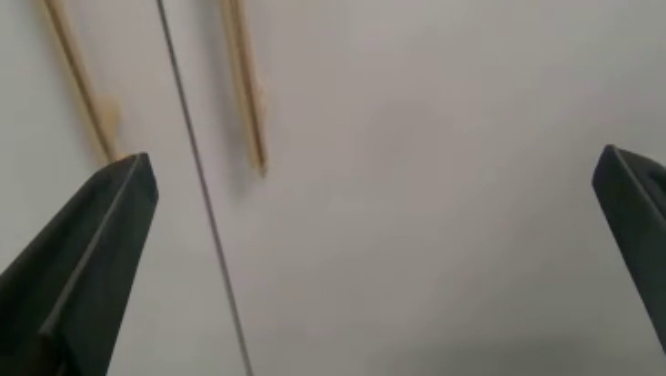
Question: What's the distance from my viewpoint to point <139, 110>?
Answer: 316 mm

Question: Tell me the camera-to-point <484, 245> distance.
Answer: 400 mm

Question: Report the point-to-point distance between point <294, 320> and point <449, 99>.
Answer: 217 mm

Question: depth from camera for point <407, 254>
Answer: 403 mm

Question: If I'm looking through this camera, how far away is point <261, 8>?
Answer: 279 mm

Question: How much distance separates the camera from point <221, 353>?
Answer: 477 mm

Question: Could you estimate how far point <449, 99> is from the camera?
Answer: 319 mm

